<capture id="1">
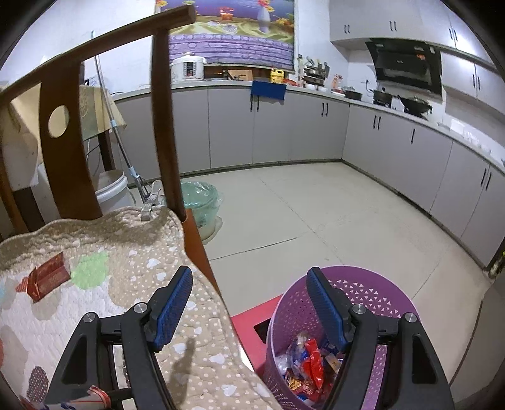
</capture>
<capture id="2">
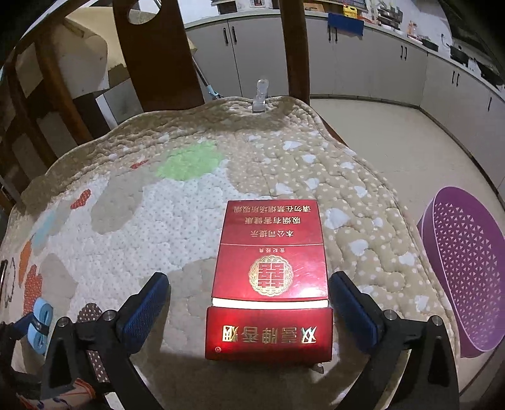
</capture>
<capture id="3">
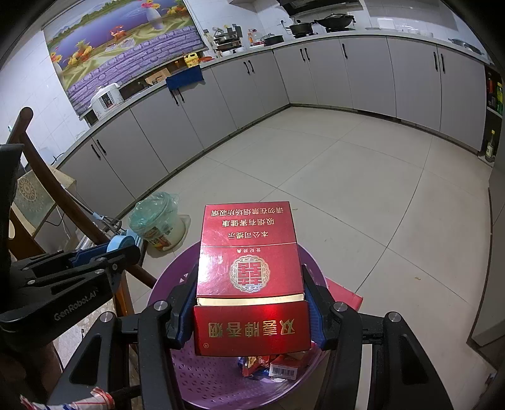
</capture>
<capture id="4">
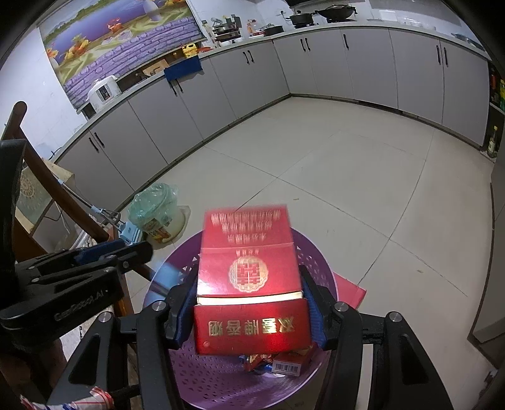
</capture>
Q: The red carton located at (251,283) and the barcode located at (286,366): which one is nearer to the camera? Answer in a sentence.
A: It looks like the red carton is nearer.
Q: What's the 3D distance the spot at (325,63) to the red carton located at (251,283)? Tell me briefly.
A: Roughly 185.0 cm in a straight line.
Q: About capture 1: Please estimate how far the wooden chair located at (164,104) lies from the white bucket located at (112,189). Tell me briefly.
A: Just about 66.6 cm.
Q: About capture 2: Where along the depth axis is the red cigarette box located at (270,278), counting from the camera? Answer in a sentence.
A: The red cigarette box located at (270,278) sits about 8.8 cm away.
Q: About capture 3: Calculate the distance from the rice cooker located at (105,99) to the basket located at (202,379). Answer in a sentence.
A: I get 174.5 cm.
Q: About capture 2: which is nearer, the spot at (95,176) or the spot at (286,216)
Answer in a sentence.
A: That's the spot at (286,216).
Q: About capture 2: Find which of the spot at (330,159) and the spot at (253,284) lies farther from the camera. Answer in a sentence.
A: The spot at (330,159) is the more distant one.
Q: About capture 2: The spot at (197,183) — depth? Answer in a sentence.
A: The camera is 17.4 cm from the spot at (197,183).
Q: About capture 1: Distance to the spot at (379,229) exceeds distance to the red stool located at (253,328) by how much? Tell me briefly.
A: Looks like 58.4 cm.
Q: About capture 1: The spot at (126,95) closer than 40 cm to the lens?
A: No.
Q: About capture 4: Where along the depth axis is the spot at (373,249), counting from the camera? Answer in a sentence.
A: The camera is 54.4 cm from the spot at (373,249).
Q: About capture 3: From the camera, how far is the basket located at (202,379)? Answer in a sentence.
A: It's roughly 18.0 cm from the lens.
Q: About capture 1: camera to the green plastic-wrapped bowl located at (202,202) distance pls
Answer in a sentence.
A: It's 81.7 cm away.
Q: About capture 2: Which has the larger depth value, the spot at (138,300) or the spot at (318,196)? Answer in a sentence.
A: The farther one is the spot at (318,196).
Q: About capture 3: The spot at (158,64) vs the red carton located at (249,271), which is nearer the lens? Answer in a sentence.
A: The red carton located at (249,271) is nearer the lens.
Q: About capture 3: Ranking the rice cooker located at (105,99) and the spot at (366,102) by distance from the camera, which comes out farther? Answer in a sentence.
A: My answer is the spot at (366,102).
